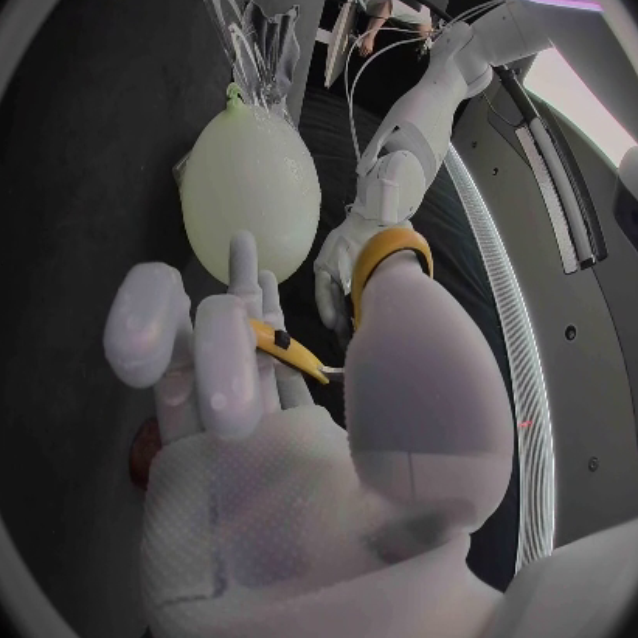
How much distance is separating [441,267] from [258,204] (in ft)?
4.398

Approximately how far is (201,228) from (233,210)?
3.8 cm

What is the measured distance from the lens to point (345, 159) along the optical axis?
130.6 cm

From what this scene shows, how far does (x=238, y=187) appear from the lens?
0.151 metres

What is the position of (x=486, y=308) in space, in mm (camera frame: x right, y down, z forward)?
(1208, -50, 1221)

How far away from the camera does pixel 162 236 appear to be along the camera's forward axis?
180 millimetres

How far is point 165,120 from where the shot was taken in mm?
126

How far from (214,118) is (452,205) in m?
2.091

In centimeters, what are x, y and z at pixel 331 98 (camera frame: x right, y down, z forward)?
(13.1, -190.6, 176.5)

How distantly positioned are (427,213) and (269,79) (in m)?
1.466

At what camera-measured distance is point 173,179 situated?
0.168 m

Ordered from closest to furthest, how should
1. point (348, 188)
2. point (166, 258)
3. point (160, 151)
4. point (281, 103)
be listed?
point (160, 151), point (166, 258), point (281, 103), point (348, 188)

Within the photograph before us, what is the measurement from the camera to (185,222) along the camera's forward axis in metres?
0.174

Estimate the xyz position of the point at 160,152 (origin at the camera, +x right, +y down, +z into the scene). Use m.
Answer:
(-0.150, -0.123, 0.138)

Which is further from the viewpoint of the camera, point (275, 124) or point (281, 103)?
point (281, 103)

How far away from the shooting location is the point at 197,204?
0.157m

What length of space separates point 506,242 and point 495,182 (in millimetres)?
518

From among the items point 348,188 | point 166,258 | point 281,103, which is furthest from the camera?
point 348,188

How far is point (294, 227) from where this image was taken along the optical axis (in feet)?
0.623

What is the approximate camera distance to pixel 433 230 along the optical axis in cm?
131.6

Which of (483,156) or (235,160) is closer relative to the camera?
(235,160)

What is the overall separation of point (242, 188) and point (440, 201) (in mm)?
1931

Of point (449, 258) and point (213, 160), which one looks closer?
point (213, 160)
